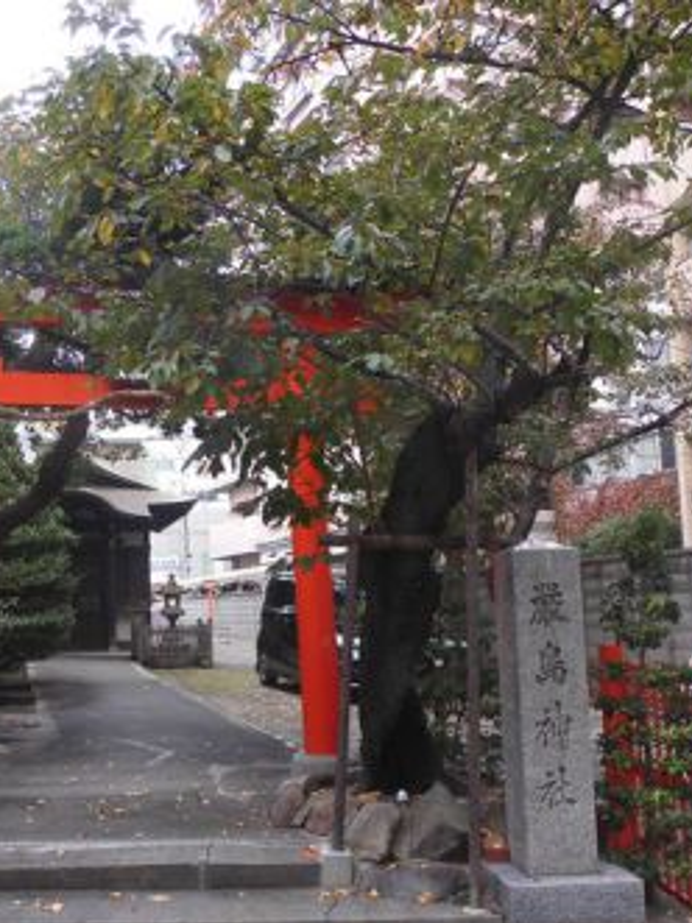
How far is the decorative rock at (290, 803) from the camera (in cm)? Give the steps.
Endpoints: (296, 778), (280, 828)
Physical size ≈ 35.5 cm
Apparent size = sqrt((296 - 280)^2 + (828 - 778)^2) = 52 px
Focal length ≈ 1050 px
Distance = focal length * physical size / apparent size = 1050 * 35.5 / 52 = 716.8 cm
